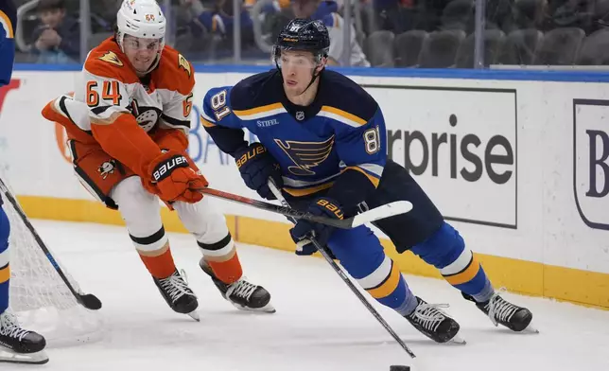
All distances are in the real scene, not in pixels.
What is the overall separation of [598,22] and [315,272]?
1925mm

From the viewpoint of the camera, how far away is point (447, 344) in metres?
6.03

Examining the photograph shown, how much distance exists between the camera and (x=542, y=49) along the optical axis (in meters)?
7.51

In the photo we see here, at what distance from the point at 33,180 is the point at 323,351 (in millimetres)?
5616

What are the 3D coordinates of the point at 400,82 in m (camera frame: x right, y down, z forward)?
(0.42, -0.45, 8.33)

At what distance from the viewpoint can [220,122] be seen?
615 centimetres

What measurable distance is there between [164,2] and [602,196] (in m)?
4.40

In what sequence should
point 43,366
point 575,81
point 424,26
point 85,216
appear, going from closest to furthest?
point 43,366 → point 575,81 → point 424,26 → point 85,216

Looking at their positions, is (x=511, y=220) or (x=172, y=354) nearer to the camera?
(x=172, y=354)

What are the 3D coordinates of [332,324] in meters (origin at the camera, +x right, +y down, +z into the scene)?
(0.10, 0.49, 6.73)

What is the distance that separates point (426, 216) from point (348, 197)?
0.39 metres

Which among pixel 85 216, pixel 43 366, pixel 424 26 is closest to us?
pixel 43 366

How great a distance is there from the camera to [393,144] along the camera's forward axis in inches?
329

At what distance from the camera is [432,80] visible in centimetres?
806

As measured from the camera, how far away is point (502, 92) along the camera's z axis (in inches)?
297

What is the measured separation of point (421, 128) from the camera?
8.12 meters

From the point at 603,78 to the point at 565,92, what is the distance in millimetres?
305

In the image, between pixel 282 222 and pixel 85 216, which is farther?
pixel 85 216

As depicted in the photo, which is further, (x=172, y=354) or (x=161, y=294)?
(x=161, y=294)

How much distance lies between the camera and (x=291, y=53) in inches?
221

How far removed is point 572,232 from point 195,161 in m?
3.53

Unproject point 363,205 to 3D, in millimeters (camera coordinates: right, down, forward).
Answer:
(185, 64, 5944)

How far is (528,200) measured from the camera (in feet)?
24.2
